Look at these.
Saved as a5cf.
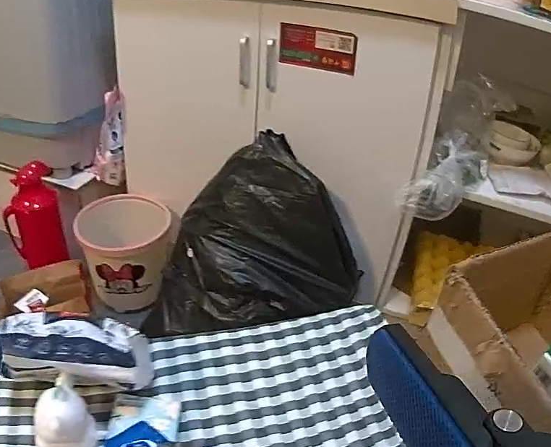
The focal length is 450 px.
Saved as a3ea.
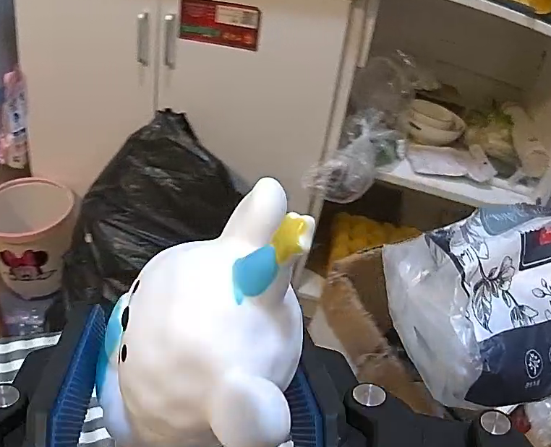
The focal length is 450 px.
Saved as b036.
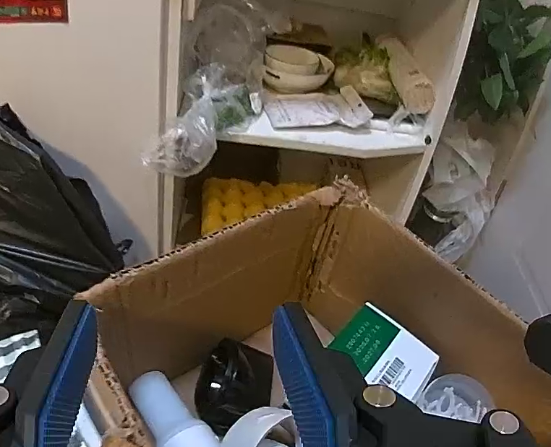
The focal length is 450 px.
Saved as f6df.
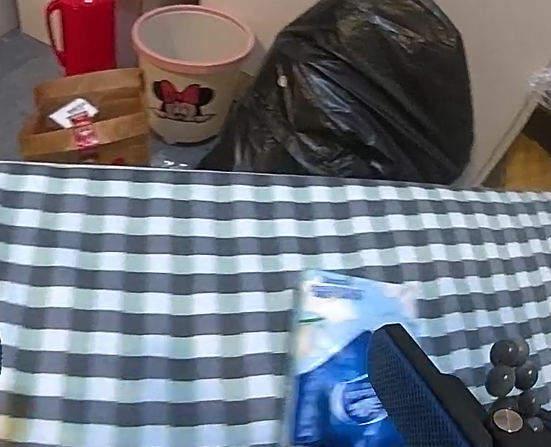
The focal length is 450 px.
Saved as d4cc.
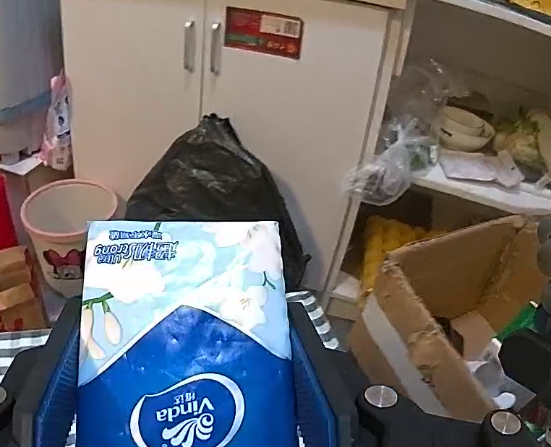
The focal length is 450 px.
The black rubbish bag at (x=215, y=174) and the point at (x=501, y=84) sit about 81.3 cm from each other.
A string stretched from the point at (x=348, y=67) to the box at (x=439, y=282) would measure 46.7 cm.
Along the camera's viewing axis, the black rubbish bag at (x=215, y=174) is 82.1 cm out.
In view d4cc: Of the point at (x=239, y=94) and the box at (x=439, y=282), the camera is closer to the box at (x=439, y=282).
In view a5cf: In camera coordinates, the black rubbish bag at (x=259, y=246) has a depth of 86.4 cm.
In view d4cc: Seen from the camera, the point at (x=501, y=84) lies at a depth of 105.0 cm.
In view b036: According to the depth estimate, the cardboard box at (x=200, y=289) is 29.4 cm from the camera.
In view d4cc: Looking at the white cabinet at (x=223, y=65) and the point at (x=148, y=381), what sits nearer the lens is the point at (x=148, y=381).
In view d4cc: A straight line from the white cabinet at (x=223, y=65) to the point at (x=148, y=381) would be 80.0 cm long.
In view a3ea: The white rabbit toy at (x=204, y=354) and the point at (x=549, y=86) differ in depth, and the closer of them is the white rabbit toy at (x=204, y=354).
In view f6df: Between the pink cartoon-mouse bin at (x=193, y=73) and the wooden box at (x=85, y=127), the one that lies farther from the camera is the pink cartoon-mouse bin.
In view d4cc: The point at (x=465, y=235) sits 40.6 cm from the camera.
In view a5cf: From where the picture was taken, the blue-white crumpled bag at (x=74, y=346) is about 29.0 cm away.
